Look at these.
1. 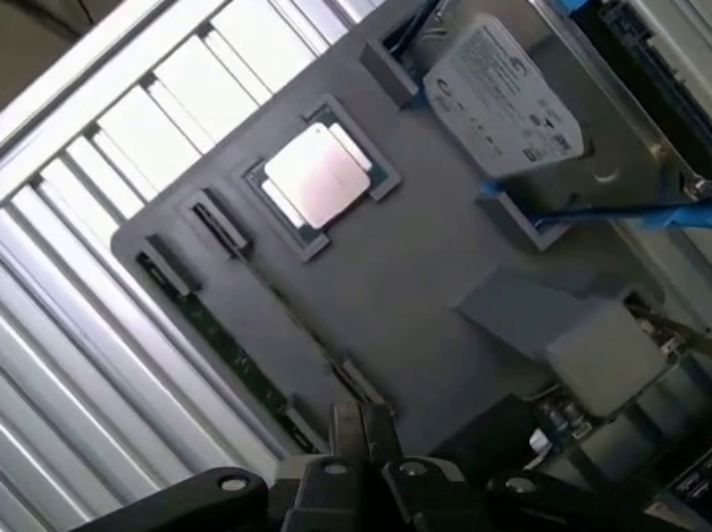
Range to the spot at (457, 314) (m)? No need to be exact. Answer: 0.33
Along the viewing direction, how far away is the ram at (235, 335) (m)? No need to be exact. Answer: 0.32
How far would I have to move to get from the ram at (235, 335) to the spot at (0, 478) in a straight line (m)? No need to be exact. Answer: 0.15
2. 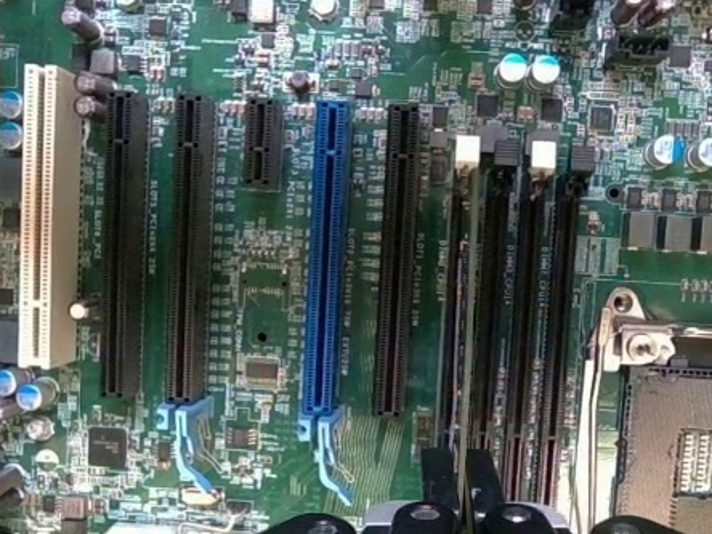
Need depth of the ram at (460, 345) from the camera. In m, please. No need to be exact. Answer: 0.19
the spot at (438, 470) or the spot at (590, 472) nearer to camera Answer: spot at (438, 470)
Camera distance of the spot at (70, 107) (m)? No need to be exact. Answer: 0.19
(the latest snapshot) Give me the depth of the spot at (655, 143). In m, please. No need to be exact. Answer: 0.17
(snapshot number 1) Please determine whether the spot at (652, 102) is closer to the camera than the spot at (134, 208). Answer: yes
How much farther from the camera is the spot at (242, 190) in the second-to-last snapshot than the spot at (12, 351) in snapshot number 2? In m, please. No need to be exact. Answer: 0.12
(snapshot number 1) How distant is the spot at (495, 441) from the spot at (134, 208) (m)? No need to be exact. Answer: 0.21
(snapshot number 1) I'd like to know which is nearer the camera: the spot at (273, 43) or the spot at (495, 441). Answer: spot at (495, 441)
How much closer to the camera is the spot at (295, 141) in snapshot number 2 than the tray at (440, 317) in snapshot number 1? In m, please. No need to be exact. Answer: 0.14
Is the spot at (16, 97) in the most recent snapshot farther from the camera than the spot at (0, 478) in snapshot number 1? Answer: no
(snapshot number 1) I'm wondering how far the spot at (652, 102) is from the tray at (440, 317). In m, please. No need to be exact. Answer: 0.17
